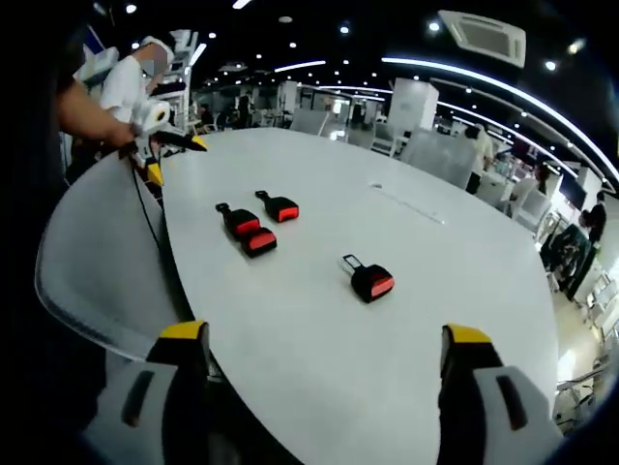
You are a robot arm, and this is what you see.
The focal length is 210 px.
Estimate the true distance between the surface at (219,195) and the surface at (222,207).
Approximately 9.1 centimetres.
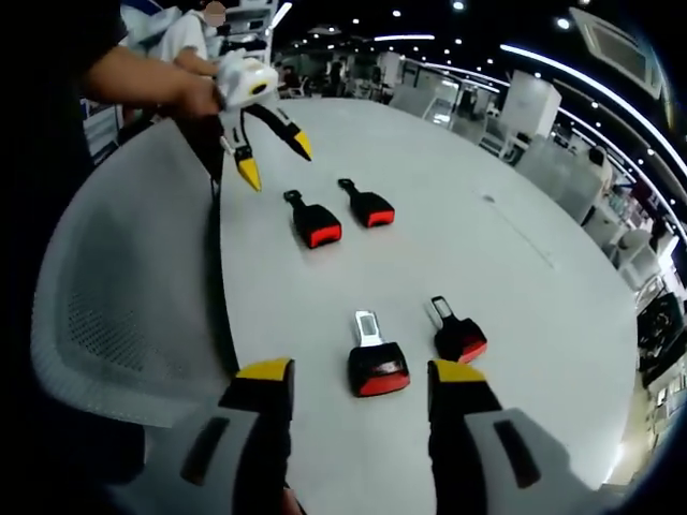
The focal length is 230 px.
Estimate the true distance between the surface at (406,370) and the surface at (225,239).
Approximately 28.8 centimetres.
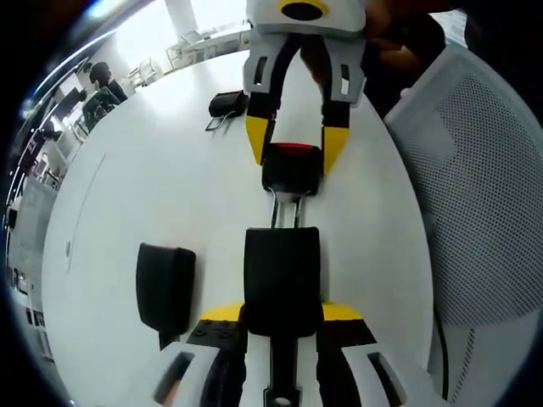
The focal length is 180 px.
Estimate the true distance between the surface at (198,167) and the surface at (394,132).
Approximately 25.9 centimetres.
